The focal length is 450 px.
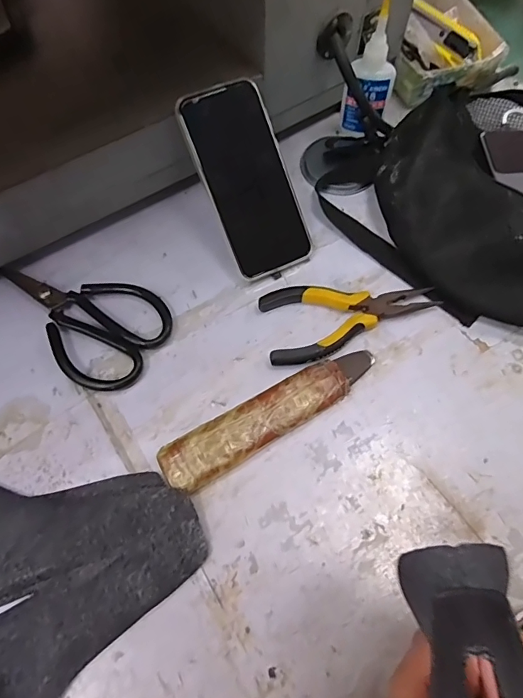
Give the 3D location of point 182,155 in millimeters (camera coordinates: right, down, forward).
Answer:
(-70, -171, 400)

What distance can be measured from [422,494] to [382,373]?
101mm

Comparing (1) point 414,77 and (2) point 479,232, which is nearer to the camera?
(2) point 479,232

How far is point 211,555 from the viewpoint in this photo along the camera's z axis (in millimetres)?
328

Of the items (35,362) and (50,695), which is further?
(35,362)

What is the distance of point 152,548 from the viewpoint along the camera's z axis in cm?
32.1

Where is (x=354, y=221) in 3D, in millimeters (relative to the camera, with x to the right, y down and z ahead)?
(93, -128, 452)

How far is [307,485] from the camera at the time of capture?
0.35 meters

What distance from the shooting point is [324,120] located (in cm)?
50.5

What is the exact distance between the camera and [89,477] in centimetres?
35.0

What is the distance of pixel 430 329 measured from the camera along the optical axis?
0.40 m

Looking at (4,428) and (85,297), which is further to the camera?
(85,297)

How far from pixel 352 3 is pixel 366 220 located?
0.19m

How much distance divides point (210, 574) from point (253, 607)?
0.04m

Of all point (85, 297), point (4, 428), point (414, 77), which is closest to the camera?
point (4, 428)

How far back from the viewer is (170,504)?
331 millimetres

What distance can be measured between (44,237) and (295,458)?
28.5 centimetres

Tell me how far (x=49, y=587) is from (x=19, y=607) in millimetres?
22

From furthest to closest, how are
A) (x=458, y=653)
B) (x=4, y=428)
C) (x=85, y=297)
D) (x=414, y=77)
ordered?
1. (x=414, y=77)
2. (x=85, y=297)
3. (x=4, y=428)
4. (x=458, y=653)

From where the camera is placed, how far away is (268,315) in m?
0.41

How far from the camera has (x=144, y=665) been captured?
0.986 ft

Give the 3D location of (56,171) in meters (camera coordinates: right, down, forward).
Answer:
(-0.168, -0.146, 0.370)

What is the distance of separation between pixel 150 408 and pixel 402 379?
21.3cm
